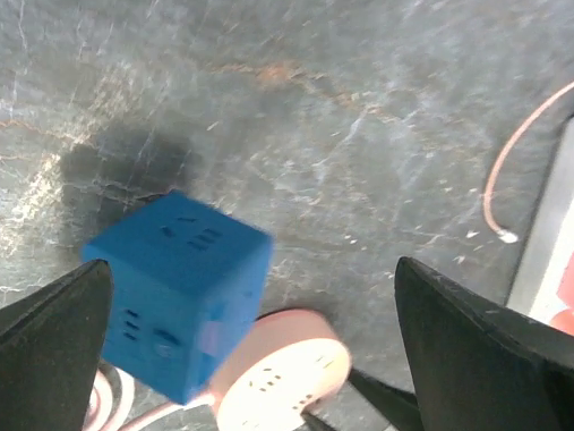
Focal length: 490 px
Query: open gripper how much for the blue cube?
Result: 2.9 inches
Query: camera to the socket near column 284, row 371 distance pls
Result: 12.4 inches
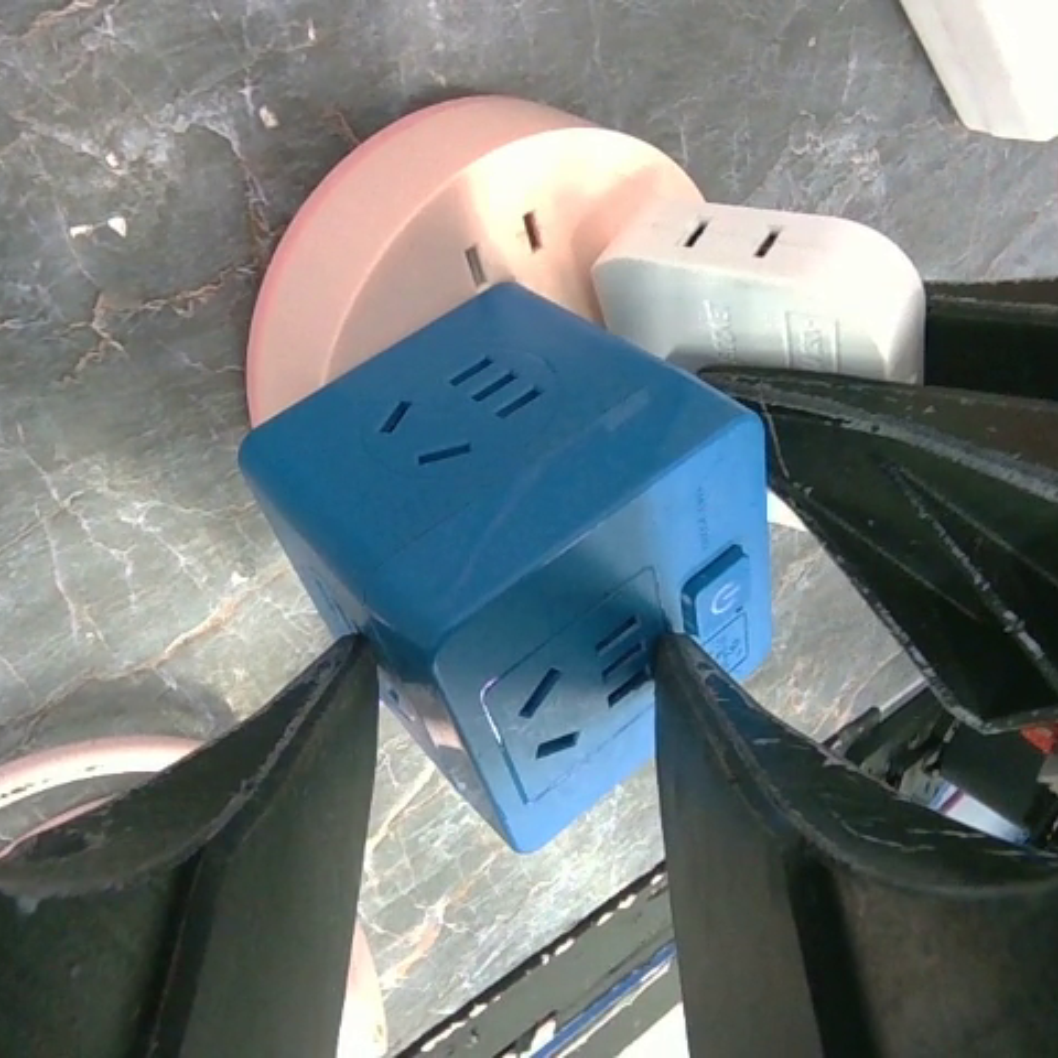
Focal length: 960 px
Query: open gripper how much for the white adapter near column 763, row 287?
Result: 1.0 inches
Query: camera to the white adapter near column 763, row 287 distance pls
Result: 5.8 inches
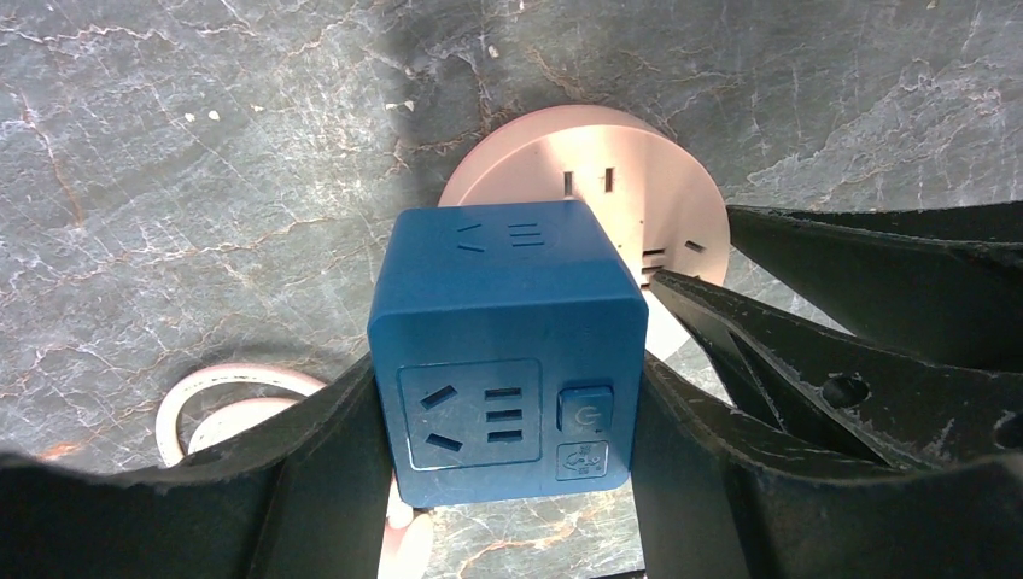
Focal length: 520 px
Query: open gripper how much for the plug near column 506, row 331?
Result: 2.2 inches
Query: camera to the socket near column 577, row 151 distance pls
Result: 6.0 inches
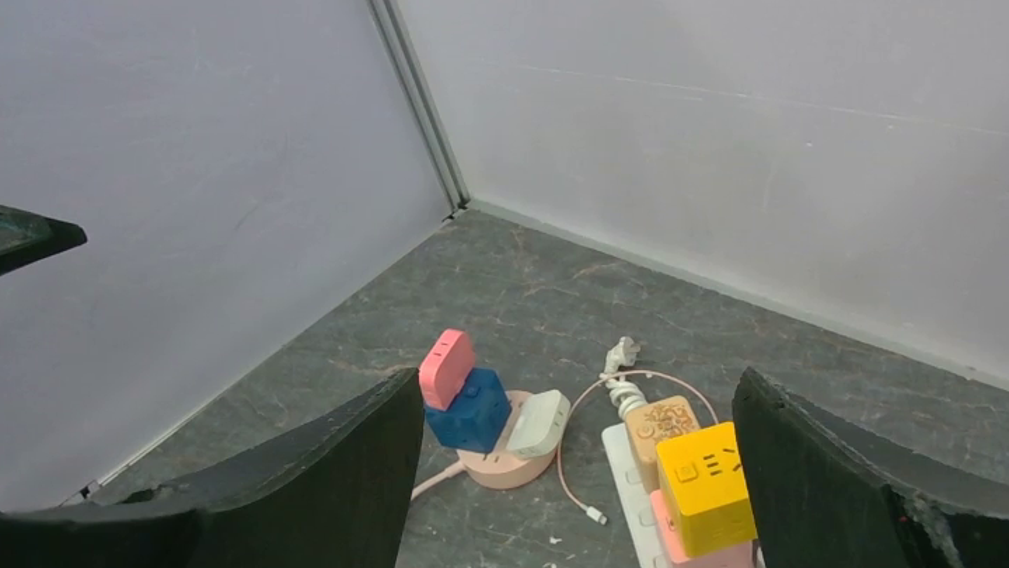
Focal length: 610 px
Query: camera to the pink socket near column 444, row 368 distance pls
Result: 21.0 inches
